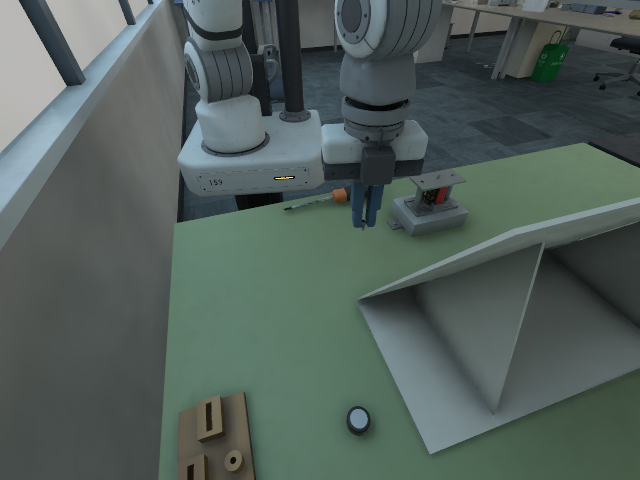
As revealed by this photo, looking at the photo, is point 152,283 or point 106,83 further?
point 152,283

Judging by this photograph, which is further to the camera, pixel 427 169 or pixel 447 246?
pixel 427 169

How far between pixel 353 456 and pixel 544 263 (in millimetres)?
410

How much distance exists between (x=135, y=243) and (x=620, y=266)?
49.15 inches

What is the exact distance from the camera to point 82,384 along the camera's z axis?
0.616 metres

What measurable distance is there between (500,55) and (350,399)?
4.605 meters

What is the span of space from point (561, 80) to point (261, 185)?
15.692 feet

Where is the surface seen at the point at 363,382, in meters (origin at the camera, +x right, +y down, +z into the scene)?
(0.051, 0.167, 0.345)

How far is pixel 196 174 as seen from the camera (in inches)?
25.87

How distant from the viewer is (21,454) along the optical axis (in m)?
0.448

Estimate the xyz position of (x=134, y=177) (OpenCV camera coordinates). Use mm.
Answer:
(-752, -254, 1195)

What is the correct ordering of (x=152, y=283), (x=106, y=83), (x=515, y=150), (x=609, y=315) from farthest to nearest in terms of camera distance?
(x=515, y=150)
(x=152, y=283)
(x=106, y=83)
(x=609, y=315)

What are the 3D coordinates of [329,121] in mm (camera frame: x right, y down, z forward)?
(94, -1167, 2902)

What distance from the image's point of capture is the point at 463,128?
273.3cm

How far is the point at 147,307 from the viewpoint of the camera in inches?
40.50

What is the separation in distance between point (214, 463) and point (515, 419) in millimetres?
313

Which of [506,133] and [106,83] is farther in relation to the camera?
[506,133]

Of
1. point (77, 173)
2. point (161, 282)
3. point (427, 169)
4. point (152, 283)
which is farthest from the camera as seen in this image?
point (427, 169)

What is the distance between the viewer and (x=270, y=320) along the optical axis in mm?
407

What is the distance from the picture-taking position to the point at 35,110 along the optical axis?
0.648 m

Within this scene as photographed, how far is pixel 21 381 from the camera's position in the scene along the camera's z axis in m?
0.476

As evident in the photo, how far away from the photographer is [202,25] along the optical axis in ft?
1.645

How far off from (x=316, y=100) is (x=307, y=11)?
2472 millimetres
